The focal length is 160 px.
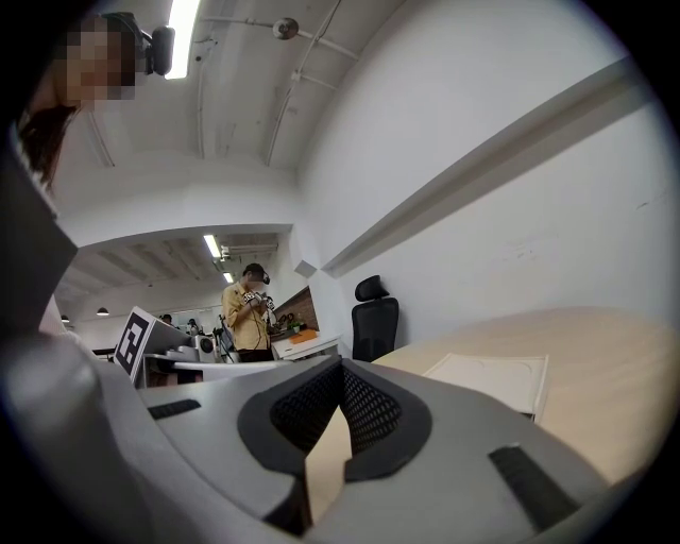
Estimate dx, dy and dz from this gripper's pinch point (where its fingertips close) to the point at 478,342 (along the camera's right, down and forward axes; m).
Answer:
(0.502, 0.196, 0.369)

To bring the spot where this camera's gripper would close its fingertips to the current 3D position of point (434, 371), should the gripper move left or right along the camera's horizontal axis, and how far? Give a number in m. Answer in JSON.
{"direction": "right", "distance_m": 0.213}

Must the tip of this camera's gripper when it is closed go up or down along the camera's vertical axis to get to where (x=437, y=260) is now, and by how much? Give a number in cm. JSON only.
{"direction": "up", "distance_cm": 13.2}

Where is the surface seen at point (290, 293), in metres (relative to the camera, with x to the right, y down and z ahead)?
(-1.056, 0.367, 3.109)

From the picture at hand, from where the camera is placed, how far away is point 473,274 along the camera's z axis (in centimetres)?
66.8

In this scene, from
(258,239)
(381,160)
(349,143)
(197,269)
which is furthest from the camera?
(197,269)

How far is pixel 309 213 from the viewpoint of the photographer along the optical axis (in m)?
1.795

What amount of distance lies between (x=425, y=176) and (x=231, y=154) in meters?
2.404

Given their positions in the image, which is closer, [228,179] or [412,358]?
[412,358]

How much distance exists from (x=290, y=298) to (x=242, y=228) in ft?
6.195

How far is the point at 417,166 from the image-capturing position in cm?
68.3

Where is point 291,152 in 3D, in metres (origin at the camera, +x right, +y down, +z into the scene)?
(-0.684, -1.598, 1.774)

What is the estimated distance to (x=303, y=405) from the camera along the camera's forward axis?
0.065 m

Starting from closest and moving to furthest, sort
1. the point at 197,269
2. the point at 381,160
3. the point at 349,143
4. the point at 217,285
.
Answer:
the point at 381,160 → the point at 349,143 → the point at 197,269 → the point at 217,285

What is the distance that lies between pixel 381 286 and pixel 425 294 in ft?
0.979

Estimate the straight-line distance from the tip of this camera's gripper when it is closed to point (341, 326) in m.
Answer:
1.632

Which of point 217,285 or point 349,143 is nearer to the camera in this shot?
point 349,143

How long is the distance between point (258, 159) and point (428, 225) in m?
2.316

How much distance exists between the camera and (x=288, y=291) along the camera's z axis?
3.252 meters

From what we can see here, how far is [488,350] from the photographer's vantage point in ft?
1.300

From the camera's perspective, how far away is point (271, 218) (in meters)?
1.673

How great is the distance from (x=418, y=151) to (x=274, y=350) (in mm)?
1865

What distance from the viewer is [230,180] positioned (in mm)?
1533

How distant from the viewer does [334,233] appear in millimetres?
1406

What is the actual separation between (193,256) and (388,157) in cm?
533.7

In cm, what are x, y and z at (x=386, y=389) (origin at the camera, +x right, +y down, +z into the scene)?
(1.9, 5.2, 6.5)

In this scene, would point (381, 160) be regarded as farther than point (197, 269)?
No
